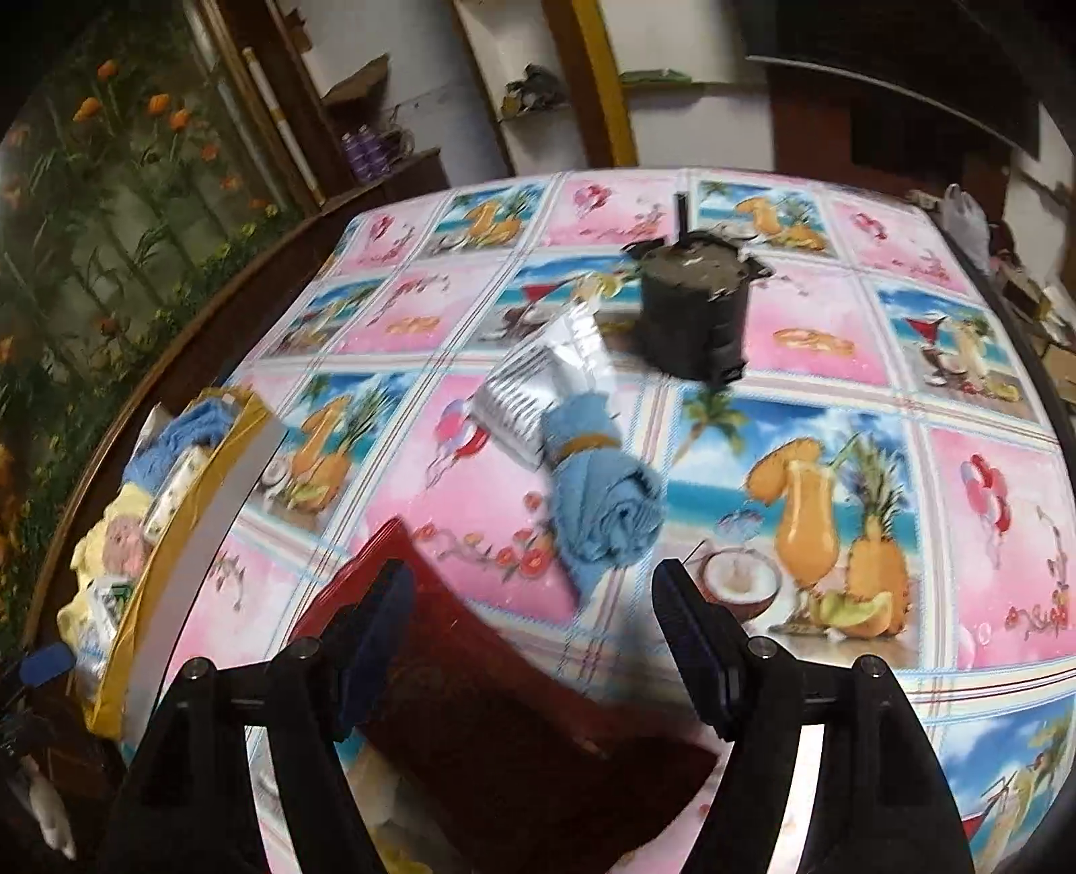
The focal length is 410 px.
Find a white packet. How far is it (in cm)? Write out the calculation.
Location: (562, 359)
Edge pixels: (494, 438), (599, 334)
Apparent size = √((599 − 494)² + (438 − 334)²) = 148 px
True size ≈ 7.5 cm
Distance = focal length × true size / apparent size = 410 × 7.5 / 148 = 20.8 cm
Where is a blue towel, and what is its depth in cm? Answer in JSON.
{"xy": [606, 502], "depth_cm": 14.9}
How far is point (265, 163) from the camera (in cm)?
86.3
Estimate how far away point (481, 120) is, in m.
1.16
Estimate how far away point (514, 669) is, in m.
0.14
